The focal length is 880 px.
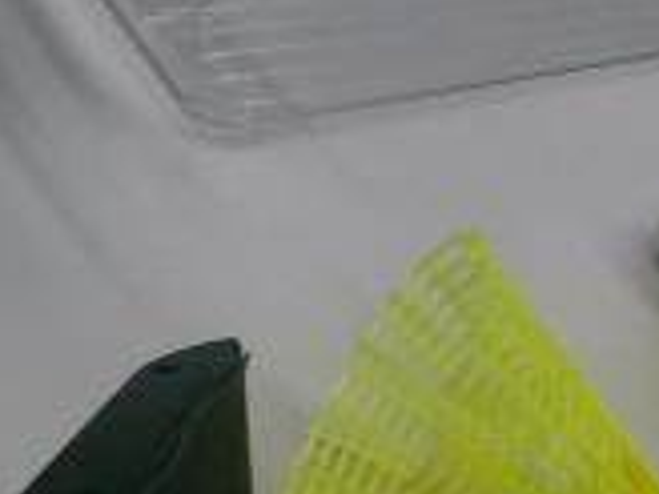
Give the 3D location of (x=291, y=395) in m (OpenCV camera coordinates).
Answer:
(-0.007, 0.028, 0.165)

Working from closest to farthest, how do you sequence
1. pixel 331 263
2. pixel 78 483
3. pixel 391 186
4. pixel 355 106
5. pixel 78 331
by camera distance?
pixel 78 483
pixel 78 331
pixel 331 263
pixel 391 186
pixel 355 106

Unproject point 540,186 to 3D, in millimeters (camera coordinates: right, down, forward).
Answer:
(56, -16, 229)

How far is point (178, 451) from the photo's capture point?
7.5 centimetres

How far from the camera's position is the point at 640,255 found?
0.705 feet

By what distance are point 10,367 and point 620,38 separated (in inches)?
8.89

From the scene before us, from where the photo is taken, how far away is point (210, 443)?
0.083 meters

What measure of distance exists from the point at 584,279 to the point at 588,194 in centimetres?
3.5

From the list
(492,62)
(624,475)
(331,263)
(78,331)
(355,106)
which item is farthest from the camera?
(492,62)

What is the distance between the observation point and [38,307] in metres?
0.171

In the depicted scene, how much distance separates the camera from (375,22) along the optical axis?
0.273 m

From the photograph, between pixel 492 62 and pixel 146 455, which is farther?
pixel 492 62

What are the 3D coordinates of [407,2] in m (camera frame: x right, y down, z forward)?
(0.026, -0.077, 0.286)

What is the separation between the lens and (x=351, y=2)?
0.278 metres

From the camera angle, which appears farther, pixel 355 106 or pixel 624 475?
pixel 355 106

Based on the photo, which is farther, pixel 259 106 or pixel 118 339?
pixel 259 106

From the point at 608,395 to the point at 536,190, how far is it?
0.067 m

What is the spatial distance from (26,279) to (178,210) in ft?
0.118

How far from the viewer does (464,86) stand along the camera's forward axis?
0.255 m

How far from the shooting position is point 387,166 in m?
0.222

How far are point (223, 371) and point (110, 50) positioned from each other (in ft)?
0.541

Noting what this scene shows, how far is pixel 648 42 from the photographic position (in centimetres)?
29.8

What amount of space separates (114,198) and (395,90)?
0.287ft
